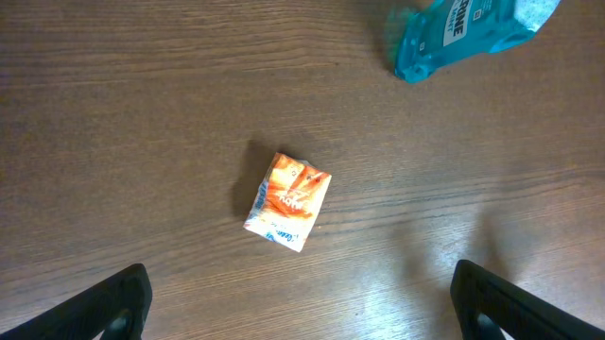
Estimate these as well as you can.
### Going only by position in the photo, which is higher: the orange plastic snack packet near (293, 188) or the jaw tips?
the orange plastic snack packet near (293, 188)

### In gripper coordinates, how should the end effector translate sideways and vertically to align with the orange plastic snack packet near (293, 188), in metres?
0.008 metres to the left and 0.051 metres down

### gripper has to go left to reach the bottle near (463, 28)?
no

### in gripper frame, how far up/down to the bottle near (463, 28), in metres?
0.068 metres up

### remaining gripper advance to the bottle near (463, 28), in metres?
0.174 metres

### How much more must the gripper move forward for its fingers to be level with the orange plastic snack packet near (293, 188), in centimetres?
14.9 centimetres

